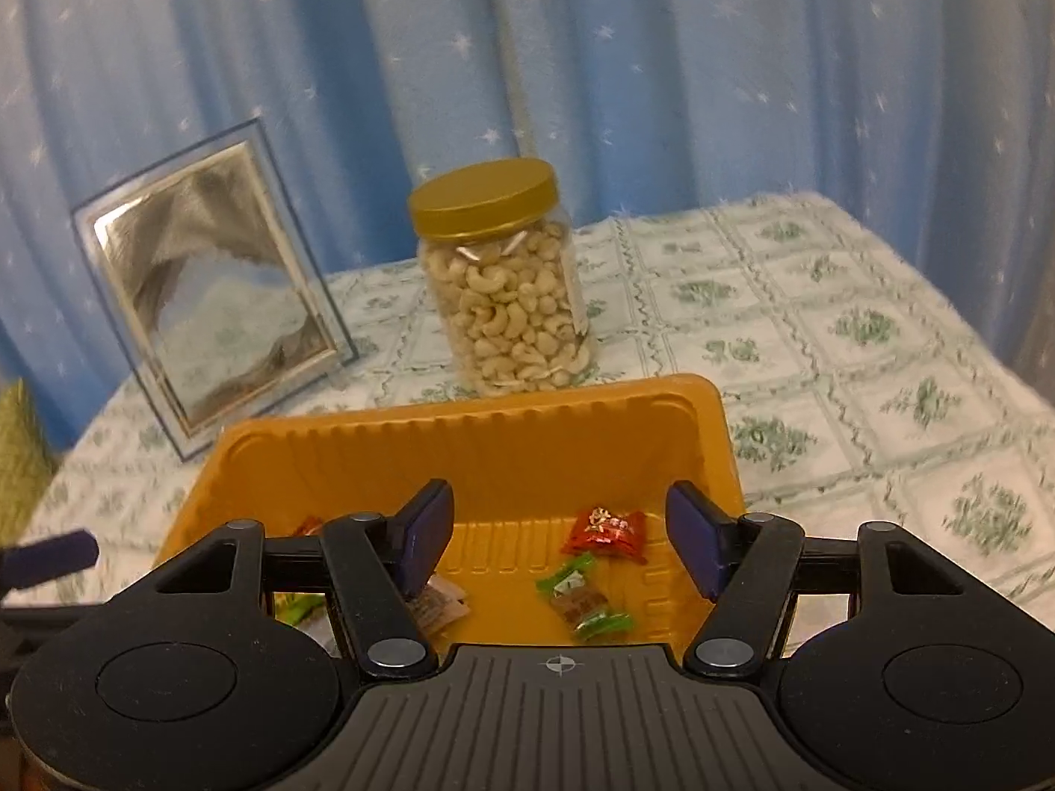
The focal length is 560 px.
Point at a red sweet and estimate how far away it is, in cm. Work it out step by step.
Position in the image: (600, 533)
Edge pixels: (572, 528), (645, 537)
Size in pixels = sqrt((645 - 572)^2 + (537 - 528)^2) = 74 px
Physical size: about 3.5 cm
Depth = focal length * physical size / size in pixels = 560 * 3.5 / 74 = 26.5 cm
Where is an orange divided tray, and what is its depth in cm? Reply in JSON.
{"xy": [525, 462], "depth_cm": 26.4}
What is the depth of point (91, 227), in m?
0.30
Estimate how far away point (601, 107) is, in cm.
59.6
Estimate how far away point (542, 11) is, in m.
0.49
